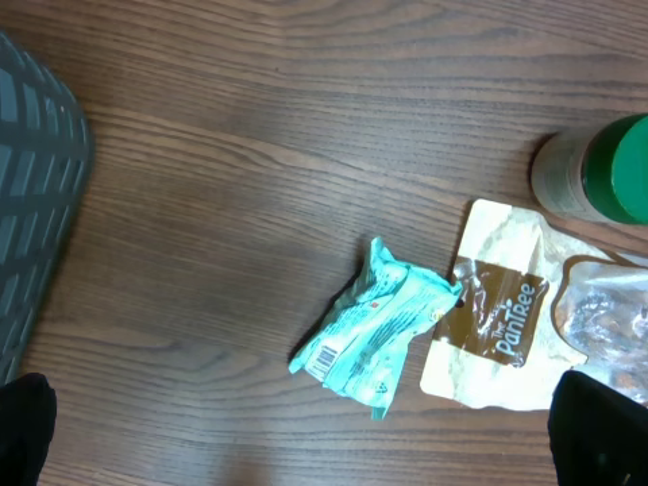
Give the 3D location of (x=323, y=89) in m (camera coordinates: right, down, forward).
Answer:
(-0.001, -0.112, 0.322)

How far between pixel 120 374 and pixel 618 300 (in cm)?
38.1

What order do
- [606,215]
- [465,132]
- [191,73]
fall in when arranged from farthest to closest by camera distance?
[465,132]
[191,73]
[606,215]

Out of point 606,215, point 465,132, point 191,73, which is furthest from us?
point 465,132

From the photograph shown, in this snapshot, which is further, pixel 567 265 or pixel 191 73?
pixel 567 265

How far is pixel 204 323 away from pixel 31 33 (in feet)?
0.810

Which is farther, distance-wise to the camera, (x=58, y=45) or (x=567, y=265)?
(x=567, y=265)

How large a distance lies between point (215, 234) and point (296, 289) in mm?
75

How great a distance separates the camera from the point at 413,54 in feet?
1.065

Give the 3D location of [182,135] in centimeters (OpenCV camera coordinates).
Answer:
(-10.4, -7.9, 31.6)

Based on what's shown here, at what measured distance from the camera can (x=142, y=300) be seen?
328 mm

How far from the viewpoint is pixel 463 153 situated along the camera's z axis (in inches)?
13.25

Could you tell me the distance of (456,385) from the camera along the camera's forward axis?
0.356 meters

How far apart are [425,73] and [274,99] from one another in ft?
0.368

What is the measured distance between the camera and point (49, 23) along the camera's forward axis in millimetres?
298

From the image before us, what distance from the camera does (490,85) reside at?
0.332 m

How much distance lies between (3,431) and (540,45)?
15.00 inches

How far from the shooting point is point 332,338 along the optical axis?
1.057ft

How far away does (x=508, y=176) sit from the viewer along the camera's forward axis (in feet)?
1.121

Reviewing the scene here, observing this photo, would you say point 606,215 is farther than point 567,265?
No

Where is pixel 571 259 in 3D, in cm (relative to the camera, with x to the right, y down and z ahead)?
(18.5, 1.3, 34.4)

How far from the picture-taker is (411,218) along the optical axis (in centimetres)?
33.9

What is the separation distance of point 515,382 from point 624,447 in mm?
301
